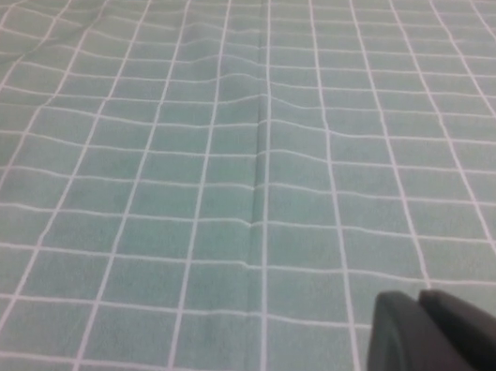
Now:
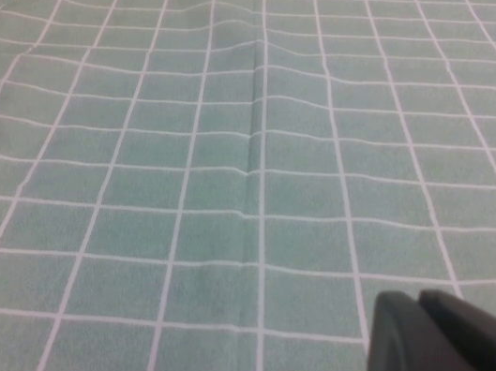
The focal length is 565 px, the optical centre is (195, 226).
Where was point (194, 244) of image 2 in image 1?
[202, 292]
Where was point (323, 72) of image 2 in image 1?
[322, 126]
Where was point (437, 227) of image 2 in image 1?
[427, 279]
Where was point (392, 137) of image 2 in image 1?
[386, 190]
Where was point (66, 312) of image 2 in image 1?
[84, 357]
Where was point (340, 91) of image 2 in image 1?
[339, 144]
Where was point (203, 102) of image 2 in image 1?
[211, 154]
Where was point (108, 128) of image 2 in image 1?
[122, 179]
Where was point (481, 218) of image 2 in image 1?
[468, 271]
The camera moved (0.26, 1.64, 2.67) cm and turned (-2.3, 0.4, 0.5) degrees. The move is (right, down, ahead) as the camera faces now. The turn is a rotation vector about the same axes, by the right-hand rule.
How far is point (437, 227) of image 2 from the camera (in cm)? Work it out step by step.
Match in image 1: (427, 279)
Lens distortion: small
Without the rotation = (427, 279) rotated by (2.3, -0.4, -0.5) degrees = (422, 254)
Shift in y = 254 - 227 = 27 px
Pixels from centre = 254 - 226 = 28 px
Depth = (focal length × move down - pixels from centre × move ahead) / shift = (565 × 1.64 - 28 × 2.67) / 27 = (926.6 - 74.76) / 27 = 851.84 / 27 = 31.5 cm
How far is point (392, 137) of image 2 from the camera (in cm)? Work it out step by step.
Match in image 1: (386, 190)
Lens distortion: small
Without the rotation = (386, 190) rotated by (2.3, -0.4, -0.5) degrees = (382, 166)
Shift in y = 166 - 137 = 29 px
Pixels from centre = 166 - 226 = -60 px
Depth = (focal length × move down - pixels from centre × move ahead) / shift = (565 × 1.64 - (-60) × 2.67) / 29 = (926.6 - (-160.2)) / 29 = 1086.8 / 29 = 37.5 cm
